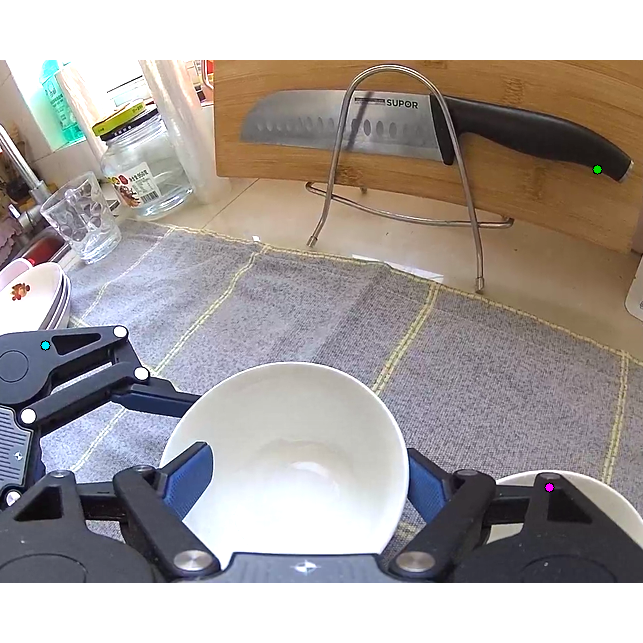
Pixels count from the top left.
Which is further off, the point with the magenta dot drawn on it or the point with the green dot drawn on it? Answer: point with the green dot drawn on it
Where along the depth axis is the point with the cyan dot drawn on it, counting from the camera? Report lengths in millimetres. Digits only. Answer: 152
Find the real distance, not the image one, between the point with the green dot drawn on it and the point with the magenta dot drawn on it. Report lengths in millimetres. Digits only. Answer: 193
